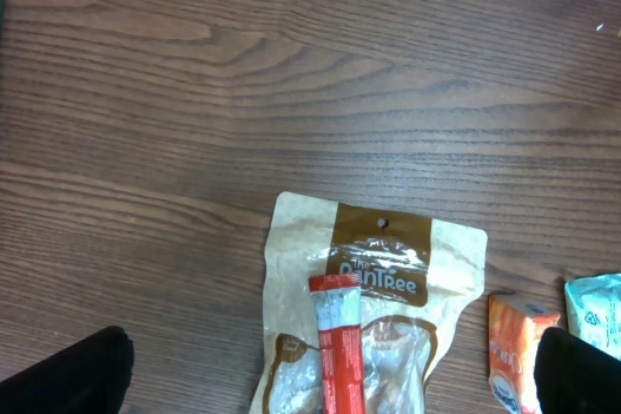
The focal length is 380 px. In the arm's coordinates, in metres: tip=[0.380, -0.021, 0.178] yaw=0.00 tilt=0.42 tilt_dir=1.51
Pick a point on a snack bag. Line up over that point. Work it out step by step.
Snack bag: pixel (415, 255)
Where the gripper would land: (321, 254)
Error right in the picture ≈ 0.065 m
Error up in the picture ≈ -0.001 m
Picture right, in the arm's axes = (cos(yaw), sin(yaw)) = (cos(0.00), sin(0.00)) = (1.000, 0.000)
Picture up, in the arm's axes = (-sin(yaw), cos(yaw)) = (0.000, 1.000)
Move = error right × picture right + error up × picture up = 0.065 × (1.000, 0.000) + (-0.001) × (0.000, 1.000) = (0.065, -0.001) m
Goal = tip + move = (0.380, -0.021) + (0.065, -0.001) = (0.445, -0.022) m
Distance to move = √(0.065² + (-0.001)²) = 0.065 m
Lined up to begin with (within 0.02 m)? 0.065 ≥ 0.02, so no
